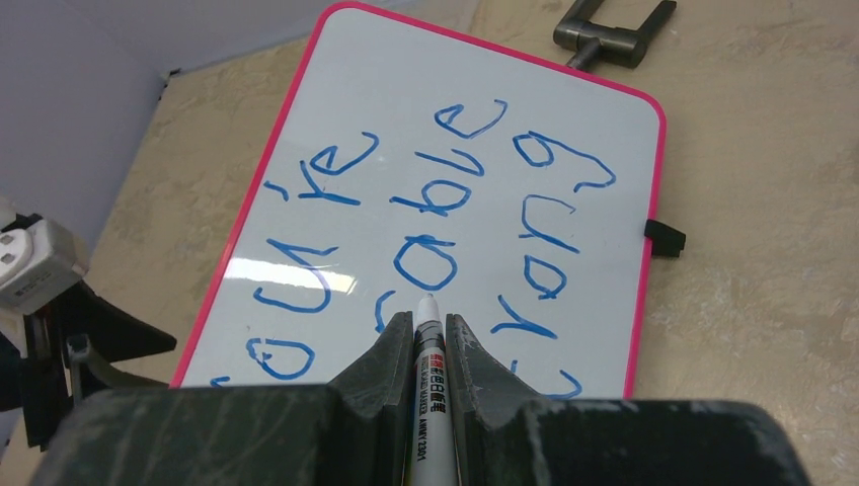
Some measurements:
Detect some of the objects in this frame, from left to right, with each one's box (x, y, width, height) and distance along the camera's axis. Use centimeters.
whiteboard with pink border: [173, 3, 493, 395], 30.7 cm
black clip: [553, 0, 124, 71], 39.4 cm
black clip: [644, 219, 42, 39], 31.6 cm

